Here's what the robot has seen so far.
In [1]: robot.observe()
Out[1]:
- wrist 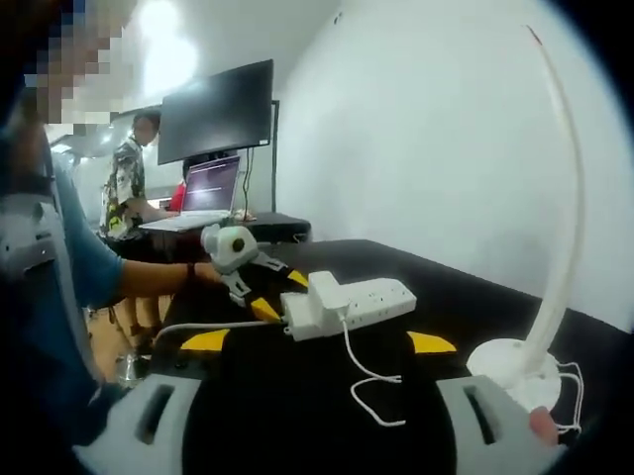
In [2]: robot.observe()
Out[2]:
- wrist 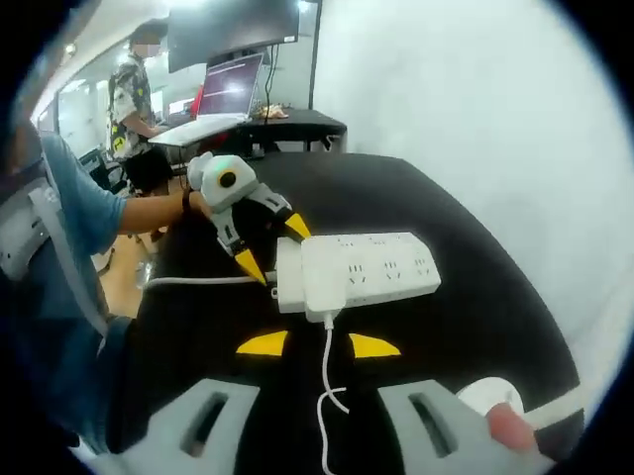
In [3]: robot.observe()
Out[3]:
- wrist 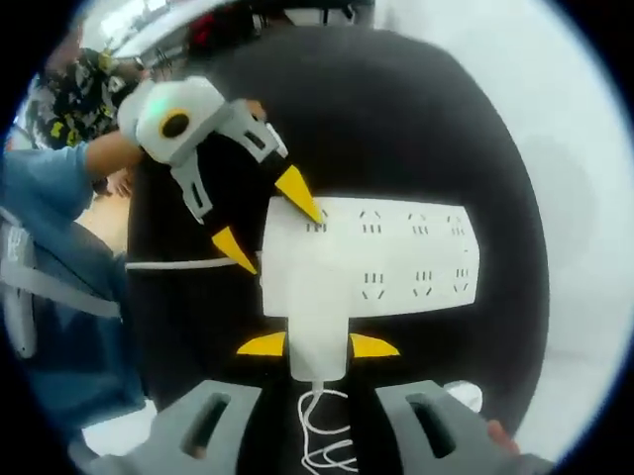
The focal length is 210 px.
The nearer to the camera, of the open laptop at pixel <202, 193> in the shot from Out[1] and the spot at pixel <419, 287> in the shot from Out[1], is the spot at pixel <419, 287> in the shot from Out[1].
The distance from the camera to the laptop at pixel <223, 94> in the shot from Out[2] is 22.4 inches.
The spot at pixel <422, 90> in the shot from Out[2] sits 21.6 inches from the camera.
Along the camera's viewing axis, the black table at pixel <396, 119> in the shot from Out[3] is 9.3 inches out.
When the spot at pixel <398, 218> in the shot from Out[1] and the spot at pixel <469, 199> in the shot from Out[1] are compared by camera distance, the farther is the spot at pixel <398, 218> in the shot from Out[1].
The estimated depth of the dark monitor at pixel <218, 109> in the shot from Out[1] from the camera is 25.2 inches.
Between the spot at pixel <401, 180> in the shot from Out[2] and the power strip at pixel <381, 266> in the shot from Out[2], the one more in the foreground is the power strip at pixel <381, 266> in the shot from Out[2].
